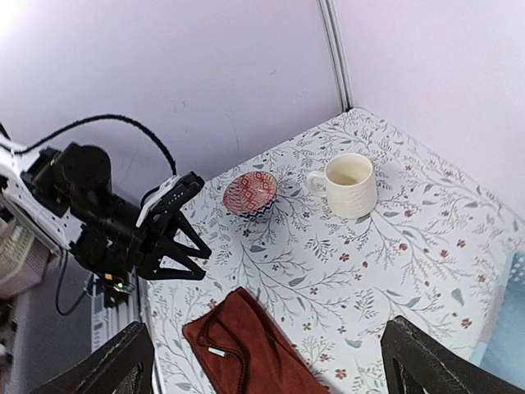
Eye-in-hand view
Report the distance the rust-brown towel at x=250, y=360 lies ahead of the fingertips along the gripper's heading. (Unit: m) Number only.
0.165
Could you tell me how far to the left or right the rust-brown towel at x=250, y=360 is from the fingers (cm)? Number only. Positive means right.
-2.0
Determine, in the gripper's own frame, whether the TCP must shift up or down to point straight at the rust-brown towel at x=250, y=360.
down
